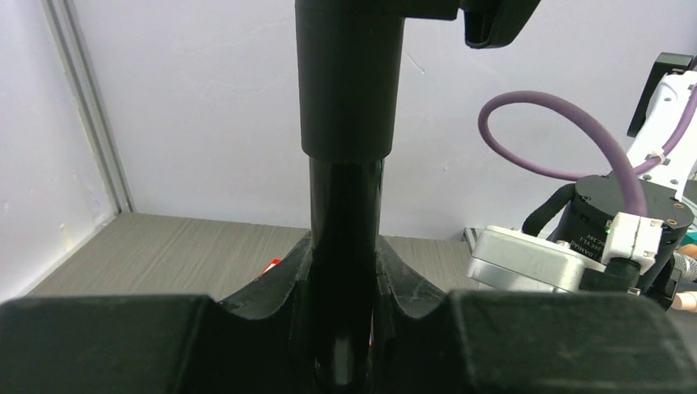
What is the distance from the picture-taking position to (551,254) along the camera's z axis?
142 millimetres

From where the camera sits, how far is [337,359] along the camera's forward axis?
115mm

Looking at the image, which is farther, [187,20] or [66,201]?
[66,201]

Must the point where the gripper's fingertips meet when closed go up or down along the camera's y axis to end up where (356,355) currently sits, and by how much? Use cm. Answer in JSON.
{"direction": "down", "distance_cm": 3.3}

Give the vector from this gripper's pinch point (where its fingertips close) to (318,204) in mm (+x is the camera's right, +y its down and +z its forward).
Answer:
(-5, -16, -58)

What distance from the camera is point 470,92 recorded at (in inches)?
23.09

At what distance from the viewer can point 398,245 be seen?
2.210 feet

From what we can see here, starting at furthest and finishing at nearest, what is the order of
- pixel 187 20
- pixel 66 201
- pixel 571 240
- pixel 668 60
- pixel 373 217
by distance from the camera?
pixel 66 201 → pixel 187 20 → pixel 668 60 → pixel 571 240 → pixel 373 217

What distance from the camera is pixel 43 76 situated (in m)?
0.56

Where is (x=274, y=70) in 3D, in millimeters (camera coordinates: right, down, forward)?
(-124, -216, 590)

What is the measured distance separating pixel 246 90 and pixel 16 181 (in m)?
0.37

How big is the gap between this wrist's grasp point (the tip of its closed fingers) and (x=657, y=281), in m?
0.25

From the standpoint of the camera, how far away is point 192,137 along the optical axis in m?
0.66

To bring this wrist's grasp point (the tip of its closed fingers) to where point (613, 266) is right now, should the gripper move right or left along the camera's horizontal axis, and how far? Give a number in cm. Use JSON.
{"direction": "right", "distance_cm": 10.3}

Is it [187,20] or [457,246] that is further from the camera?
[457,246]

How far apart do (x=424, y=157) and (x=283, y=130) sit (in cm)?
25.9

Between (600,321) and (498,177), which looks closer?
(600,321)

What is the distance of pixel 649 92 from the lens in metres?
0.38

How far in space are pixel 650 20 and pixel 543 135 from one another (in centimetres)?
20.7

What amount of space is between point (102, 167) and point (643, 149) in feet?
2.73

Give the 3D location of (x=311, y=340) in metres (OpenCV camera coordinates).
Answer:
(-0.012, 0.047, 0.119)

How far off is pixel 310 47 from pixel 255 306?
0.06 meters

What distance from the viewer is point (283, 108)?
2.038 ft

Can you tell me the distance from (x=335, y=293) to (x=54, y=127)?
27.63 inches

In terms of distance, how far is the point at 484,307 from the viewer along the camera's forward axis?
36 mm

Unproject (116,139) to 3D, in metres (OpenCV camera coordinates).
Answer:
(-0.443, -0.115, 0.672)

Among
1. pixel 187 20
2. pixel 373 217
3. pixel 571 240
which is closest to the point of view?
pixel 373 217
